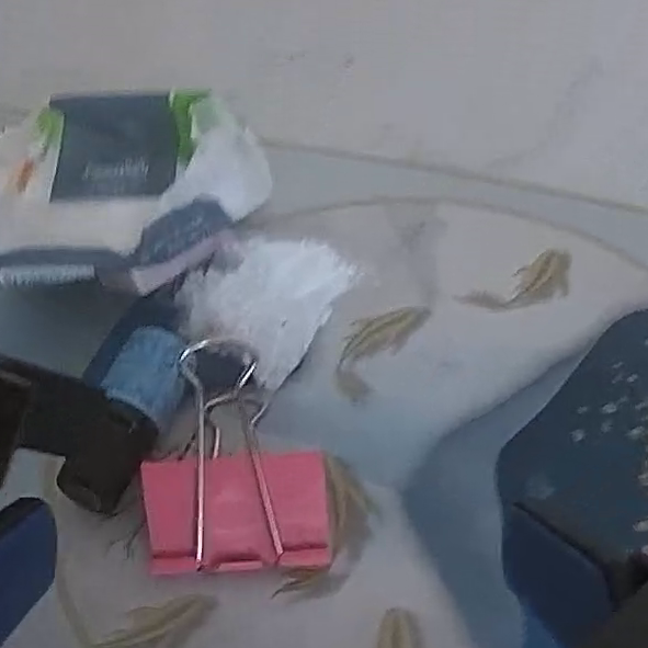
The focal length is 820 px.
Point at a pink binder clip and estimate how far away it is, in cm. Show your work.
Location: (254, 508)
Edges: (151, 462), (308, 451)
Size in the image = √((308 − 151)² + (462 − 451)²) = 157 px
Physical size ≈ 4.4 cm
Distance = focal length × physical size / size in the image = 820 × 4.4 / 157 = 23.0 cm
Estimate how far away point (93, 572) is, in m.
0.229
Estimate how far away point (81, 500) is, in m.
0.237
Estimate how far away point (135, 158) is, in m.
0.287
